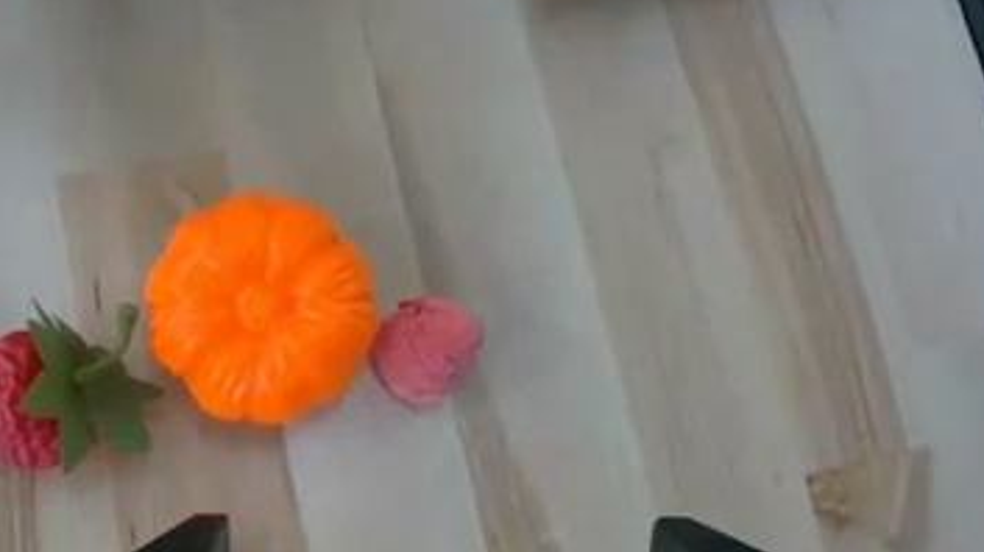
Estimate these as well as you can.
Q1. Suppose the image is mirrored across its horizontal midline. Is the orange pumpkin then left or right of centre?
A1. left

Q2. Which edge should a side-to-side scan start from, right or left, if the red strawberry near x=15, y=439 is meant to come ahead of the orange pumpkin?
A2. left

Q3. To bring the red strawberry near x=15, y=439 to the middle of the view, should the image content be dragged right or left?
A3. right

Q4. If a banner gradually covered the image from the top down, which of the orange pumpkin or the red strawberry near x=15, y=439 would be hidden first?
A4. the orange pumpkin

